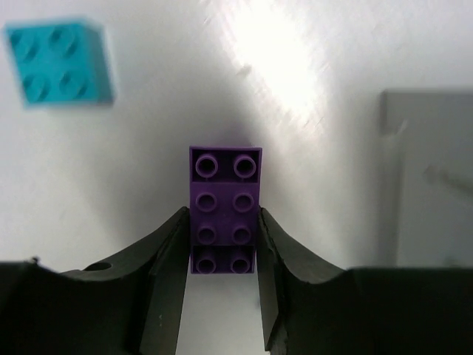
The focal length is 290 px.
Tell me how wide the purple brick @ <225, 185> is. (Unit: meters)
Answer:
About 0.031 meters
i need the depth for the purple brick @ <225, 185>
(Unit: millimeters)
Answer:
About 128 millimeters
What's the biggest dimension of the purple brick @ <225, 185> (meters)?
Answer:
About 0.061 meters
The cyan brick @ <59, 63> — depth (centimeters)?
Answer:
About 11.4 centimeters
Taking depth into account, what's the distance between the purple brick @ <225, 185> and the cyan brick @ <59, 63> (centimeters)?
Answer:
About 8.3 centimeters
